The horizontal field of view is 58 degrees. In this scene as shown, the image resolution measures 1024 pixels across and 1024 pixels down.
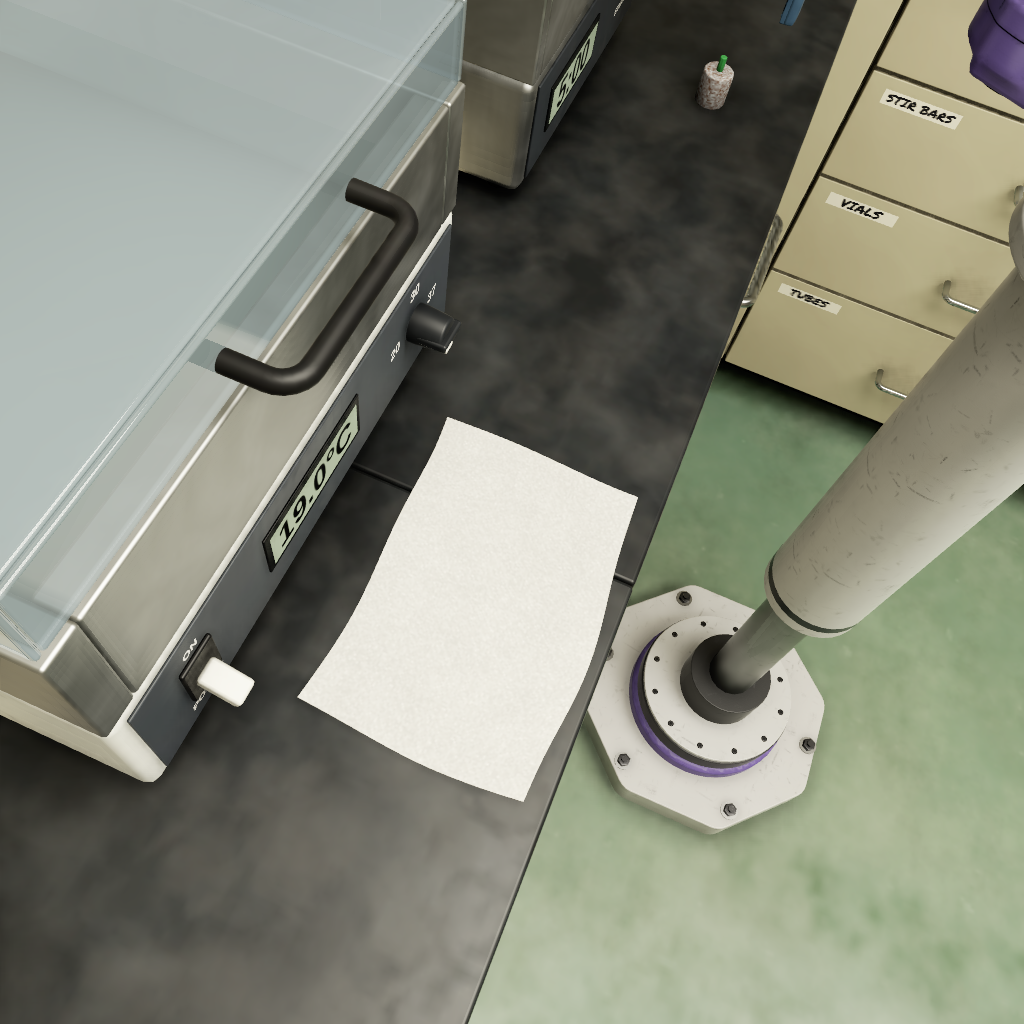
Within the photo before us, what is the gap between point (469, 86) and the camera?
606 millimetres

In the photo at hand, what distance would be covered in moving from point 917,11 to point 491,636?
98.2 centimetres

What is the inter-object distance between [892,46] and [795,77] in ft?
1.40

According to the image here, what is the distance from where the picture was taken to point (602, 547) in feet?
1.79

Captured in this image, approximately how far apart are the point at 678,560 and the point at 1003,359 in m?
0.94

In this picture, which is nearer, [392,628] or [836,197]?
[392,628]

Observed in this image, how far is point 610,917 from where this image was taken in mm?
1272

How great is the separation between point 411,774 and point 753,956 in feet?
3.31

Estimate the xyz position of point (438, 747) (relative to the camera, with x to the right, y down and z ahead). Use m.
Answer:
(-0.038, 0.122, 0.477)

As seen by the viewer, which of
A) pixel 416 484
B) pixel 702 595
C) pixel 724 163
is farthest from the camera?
pixel 702 595

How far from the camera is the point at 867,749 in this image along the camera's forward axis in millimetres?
1434

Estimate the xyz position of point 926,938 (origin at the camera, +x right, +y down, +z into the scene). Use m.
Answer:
(0.591, 0.608, 1.309)

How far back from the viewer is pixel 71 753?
45.6 centimetres

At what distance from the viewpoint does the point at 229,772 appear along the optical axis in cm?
46.1

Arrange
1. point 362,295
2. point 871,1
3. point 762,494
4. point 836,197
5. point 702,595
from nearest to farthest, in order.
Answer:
point 362,295
point 871,1
point 836,197
point 702,595
point 762,494

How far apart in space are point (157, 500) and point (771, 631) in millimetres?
892

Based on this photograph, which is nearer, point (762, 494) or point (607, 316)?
point (607, 316)

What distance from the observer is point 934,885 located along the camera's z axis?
52.99 inches

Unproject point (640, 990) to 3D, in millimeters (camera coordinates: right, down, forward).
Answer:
(173, 643, 1233)

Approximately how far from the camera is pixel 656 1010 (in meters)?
1.22

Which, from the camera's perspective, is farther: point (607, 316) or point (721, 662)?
point (721, 662)

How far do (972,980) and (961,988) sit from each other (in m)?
0.02

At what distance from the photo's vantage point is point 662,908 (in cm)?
128.6
